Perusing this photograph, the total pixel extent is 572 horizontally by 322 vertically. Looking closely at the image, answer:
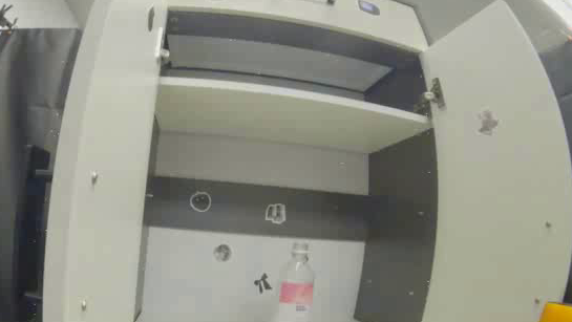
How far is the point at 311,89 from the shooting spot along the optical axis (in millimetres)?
845

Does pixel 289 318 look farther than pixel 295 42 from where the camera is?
No

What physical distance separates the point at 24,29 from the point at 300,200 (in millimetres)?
1177

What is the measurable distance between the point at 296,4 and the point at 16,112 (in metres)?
0.878

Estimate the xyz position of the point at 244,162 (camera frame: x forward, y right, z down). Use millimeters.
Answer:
(757, -95, 3)

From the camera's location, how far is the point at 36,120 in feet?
2.643

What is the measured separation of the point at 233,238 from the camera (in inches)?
27.82

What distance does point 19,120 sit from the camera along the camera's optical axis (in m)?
0.777

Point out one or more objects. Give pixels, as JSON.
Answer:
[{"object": "clear bottle", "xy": [292, 301]}]

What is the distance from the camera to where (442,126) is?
0.570 meters

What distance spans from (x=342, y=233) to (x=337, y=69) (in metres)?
0.431

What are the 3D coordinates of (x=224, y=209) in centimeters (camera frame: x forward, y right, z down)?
(71.6, -13.4, 11.9)

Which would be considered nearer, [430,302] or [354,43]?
[430,302]

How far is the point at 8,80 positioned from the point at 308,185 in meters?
0.993

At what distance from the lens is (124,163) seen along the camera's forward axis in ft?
0.908

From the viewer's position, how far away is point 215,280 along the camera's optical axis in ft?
2.207

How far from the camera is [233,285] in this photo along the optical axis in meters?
0.682

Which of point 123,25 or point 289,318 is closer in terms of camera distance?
point 123,25
